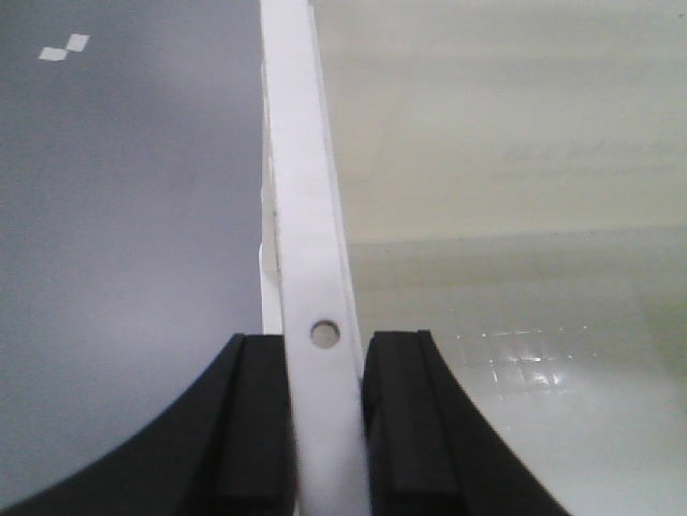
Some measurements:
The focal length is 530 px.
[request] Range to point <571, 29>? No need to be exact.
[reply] Somewhere near 24 centimetres.
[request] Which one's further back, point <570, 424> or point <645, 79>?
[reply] Looks like point <570, 424>.
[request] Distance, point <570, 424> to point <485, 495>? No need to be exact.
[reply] It comes to 57 centimetres.
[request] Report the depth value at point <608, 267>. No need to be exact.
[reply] Its depth is about 85 centimetres.
